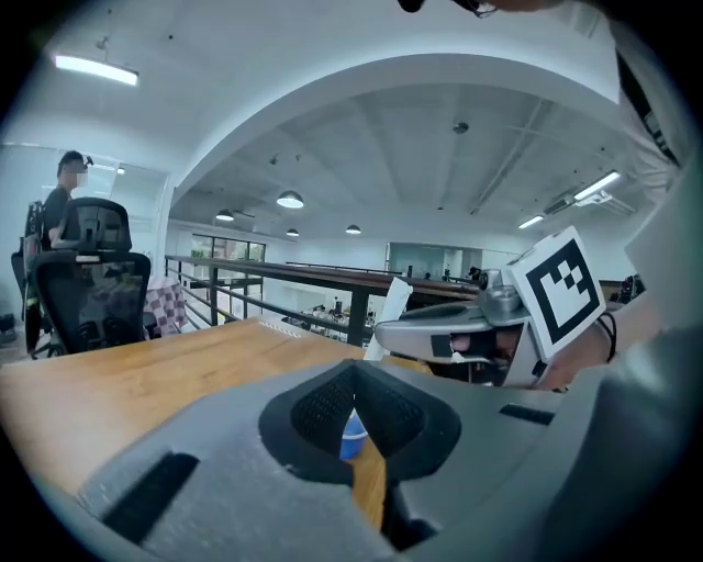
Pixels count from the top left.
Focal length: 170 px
Operator: How far back from the lens is the straw at pixel <392, 312>, in meters?
Robot: 0.16
Operator: Straight-line distance, the spot at pixel <315, 296> to the straw at pixel <392, 312>, in meters?
Robot: 7.99
Operator: Depth comparison between the spot at pixel <391, 337> and the spot at pixel <315, 296>: which is farther?
Robot: spot at pixel <315, 296>
Operator: Out of the spot at pixel <460, 182> and the spot at pixel <409, 157>, which is closer in?
Robot: spot at pixel <409, 157>
Operator: The spot at pixel <445, 210> is how far from the camera, in meters?
Robot: 5.37
Operator: depth from camera for the spot at pixel <450, 256>
Report lengths in meters.
Robot: 5.97
Operator: I want to know how far the spot at pixel <450, 256> is from the spot at pixel <445, 210>. Report lengths in meters.
Robot: 1.81
Operator: Work out how far the spot at pixel <375, 215> is from the camera's viewpoint. Report lengths in meters.
Robot: 6.24
